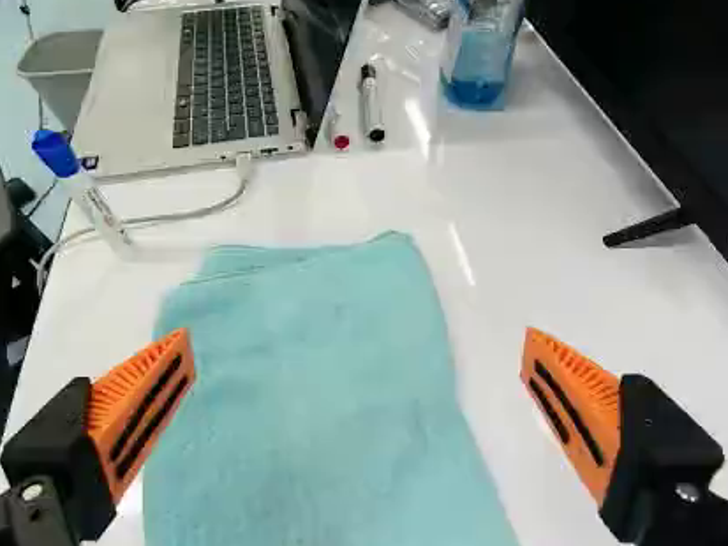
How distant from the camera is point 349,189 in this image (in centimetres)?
37.2

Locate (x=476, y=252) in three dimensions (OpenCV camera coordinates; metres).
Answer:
(0.089, -0.017, 0.336)

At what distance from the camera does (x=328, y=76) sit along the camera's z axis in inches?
13.88

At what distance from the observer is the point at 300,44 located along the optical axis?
441 mm

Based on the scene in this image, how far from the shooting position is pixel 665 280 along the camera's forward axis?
327mm

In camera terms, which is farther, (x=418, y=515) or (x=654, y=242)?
(x=654, y=242)

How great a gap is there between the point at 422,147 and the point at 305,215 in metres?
0.14

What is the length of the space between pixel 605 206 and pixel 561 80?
7.67 inches

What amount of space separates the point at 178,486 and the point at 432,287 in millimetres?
195

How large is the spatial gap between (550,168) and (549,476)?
26.6cm

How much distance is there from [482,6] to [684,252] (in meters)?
0.27

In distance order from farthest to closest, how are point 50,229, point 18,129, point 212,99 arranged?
point 18,129
point 50,229
point 212,99

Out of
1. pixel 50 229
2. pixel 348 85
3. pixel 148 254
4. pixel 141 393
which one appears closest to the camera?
pixel 141 393

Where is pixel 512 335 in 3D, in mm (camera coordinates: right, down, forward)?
(102, 43, 298)

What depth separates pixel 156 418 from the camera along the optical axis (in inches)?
6.17

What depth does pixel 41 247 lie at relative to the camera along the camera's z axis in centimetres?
68.5

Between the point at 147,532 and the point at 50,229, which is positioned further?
the point at 50,229

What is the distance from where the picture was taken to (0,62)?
181.3 cm

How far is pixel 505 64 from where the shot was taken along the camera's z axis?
40.7cm

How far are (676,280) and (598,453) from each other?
26.5cm

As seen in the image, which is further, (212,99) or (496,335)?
(212,99)

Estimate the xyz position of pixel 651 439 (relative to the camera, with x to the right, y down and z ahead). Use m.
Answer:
(0.071, 0.041, 0.108)

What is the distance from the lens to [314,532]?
0.22 m
